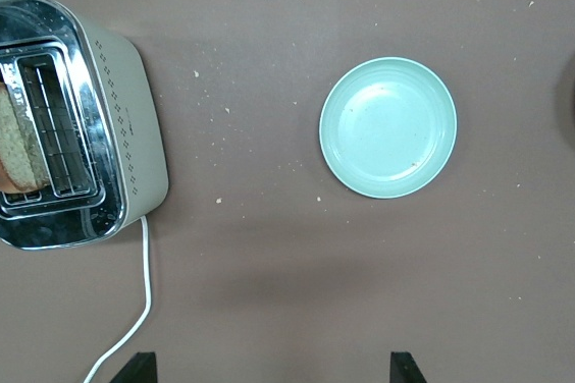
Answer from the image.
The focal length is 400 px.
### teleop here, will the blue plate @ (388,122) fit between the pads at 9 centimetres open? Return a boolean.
false

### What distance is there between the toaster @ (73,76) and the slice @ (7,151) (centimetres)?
Looks like 9.3 centimetres.

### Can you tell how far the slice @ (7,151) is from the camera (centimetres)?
36.3 centimetres, roughly.

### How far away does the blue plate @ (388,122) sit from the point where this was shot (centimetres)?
Around 57.5 centimetres.

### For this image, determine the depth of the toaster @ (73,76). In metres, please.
It's roughly 0.382 metres from the lens.

